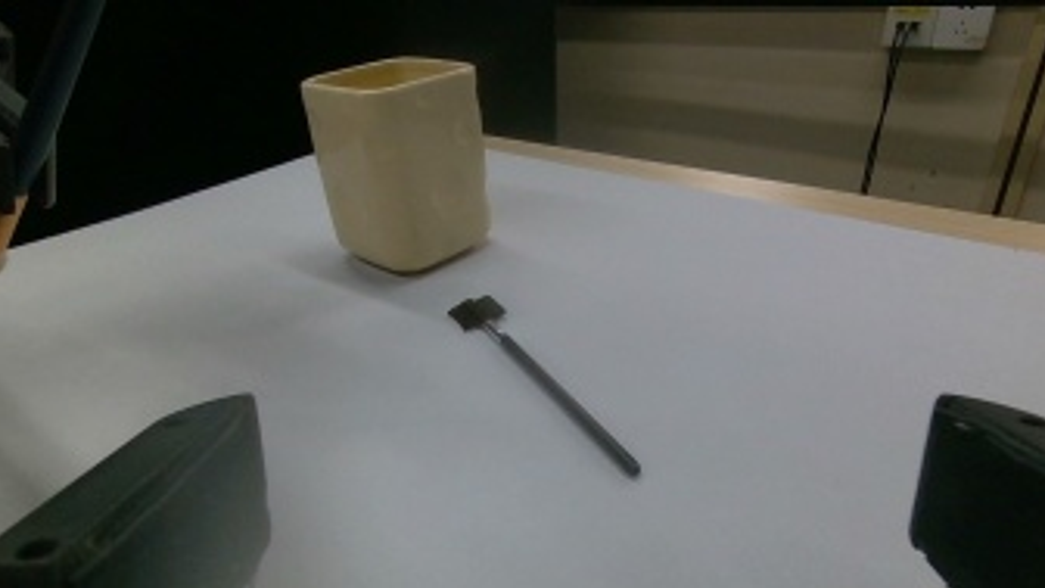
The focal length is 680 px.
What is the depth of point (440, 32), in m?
1.157
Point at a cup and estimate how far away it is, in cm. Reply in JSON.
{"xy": [393, 107], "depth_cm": 35.8}
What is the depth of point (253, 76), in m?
0.934
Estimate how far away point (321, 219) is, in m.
0.516
